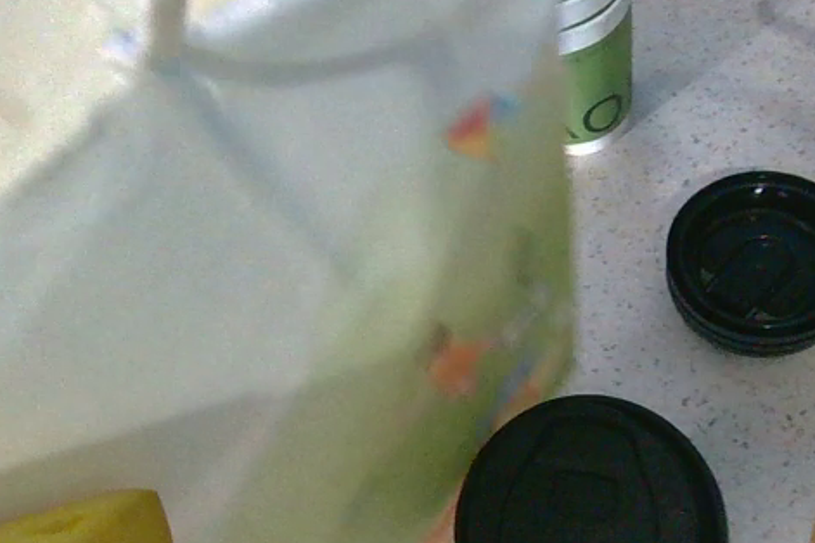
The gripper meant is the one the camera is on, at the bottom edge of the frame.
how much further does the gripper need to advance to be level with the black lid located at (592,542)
About 7.8cm, forward only.

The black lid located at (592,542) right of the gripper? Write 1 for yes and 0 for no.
1

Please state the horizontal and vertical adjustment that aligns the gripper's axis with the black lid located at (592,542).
Shift 3.3cm to the right and 9.1cm down.

